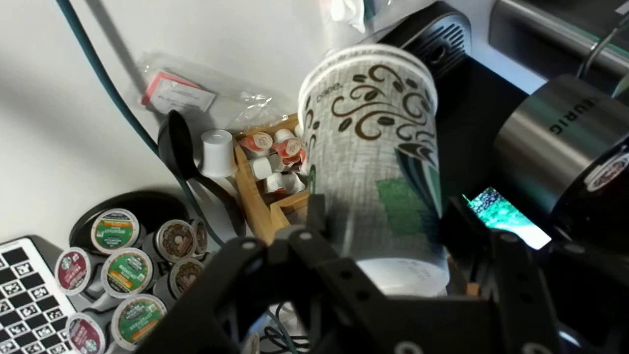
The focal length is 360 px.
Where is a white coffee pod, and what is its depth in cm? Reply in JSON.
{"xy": [219, 166], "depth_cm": 44.1}
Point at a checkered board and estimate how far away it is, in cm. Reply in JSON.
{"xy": [36, 308], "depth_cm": 45.4}
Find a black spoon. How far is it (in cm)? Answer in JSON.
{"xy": [173, 136], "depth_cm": 37.7}
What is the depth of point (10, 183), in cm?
37.1
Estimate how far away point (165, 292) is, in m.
0.38
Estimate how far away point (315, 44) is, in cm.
44.3
